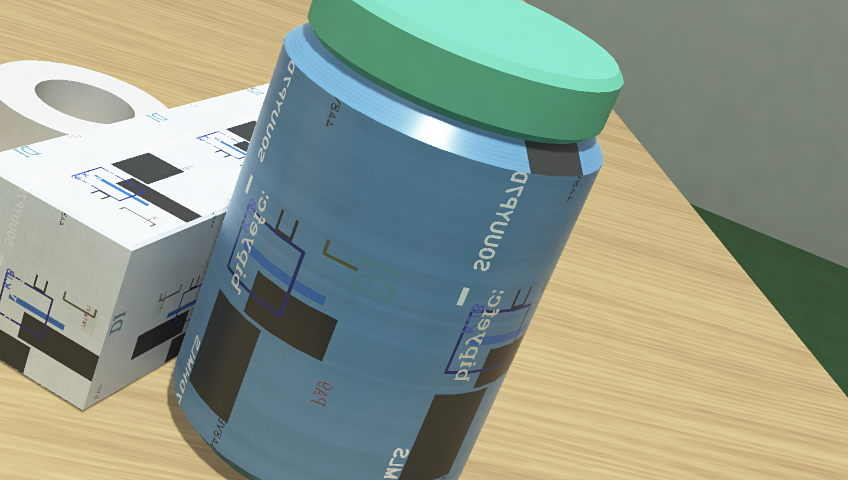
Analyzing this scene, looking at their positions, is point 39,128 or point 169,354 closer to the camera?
point 169,354

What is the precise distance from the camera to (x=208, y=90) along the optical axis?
51.4 cm

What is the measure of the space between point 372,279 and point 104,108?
0.637ft

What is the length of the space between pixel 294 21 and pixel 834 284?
3160 mm

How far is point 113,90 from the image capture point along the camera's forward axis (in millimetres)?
423

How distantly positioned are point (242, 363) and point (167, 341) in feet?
0.145

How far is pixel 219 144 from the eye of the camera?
34.5cm

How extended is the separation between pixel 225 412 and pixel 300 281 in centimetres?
3.9

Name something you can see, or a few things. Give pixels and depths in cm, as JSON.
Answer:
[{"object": "jar", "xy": [391, 236], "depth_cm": 25.8}]

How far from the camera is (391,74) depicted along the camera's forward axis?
0.824 feet

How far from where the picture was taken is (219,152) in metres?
0.340

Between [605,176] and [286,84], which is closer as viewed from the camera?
[286,84]

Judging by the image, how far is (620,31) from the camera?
3613 millimetres

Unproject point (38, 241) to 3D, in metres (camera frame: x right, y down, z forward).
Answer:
(-0.086, 0.000, 0.284)

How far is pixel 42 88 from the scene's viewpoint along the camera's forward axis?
0.410 m

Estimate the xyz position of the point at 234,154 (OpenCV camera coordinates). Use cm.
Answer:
(-5.1, -2.3, 34.3)

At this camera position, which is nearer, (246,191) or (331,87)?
(331,87)

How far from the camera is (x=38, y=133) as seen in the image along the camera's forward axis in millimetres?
379
